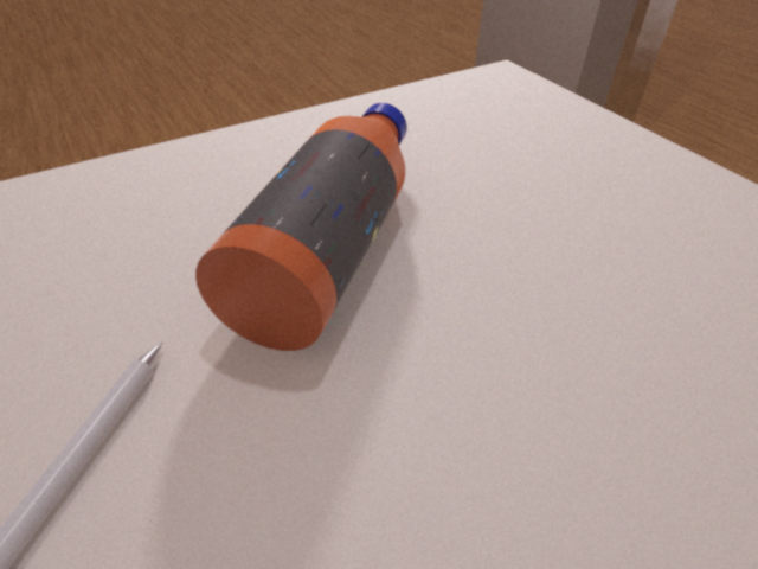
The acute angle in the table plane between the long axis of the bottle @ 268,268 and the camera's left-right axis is 71°.
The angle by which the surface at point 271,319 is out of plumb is 0°.
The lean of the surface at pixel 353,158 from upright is 64°.
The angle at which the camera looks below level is 43°.
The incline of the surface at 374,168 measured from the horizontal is 49°.
